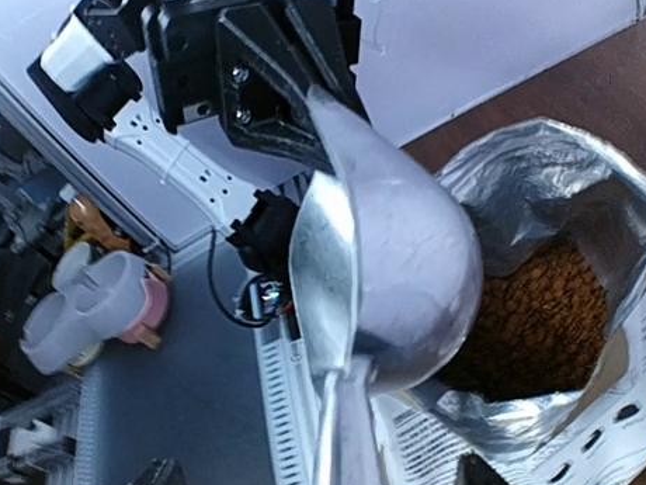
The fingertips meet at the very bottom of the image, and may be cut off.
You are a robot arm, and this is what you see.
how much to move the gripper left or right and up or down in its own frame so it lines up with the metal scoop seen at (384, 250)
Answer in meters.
Right: 0.012 m, up: 0.049 m.
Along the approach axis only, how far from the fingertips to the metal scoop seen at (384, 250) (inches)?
About 0.5 in.
